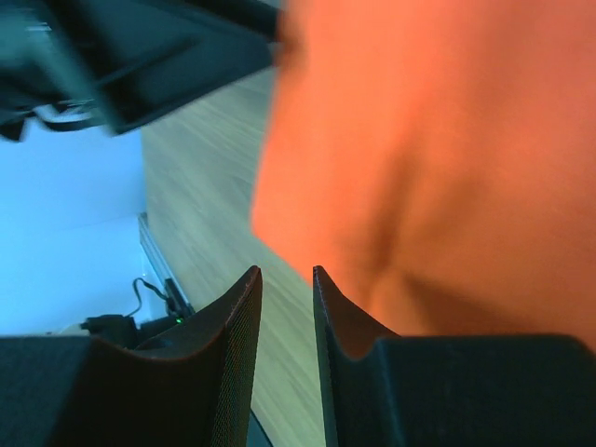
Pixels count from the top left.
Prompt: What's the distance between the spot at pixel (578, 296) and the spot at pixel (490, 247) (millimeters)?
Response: 29

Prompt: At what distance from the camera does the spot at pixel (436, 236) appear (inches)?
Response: 5.5

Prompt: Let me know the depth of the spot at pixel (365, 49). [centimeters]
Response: 15.0

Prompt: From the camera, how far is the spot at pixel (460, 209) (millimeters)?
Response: 131

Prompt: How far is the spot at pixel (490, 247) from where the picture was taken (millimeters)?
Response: 125

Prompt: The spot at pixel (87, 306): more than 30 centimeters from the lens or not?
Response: yep

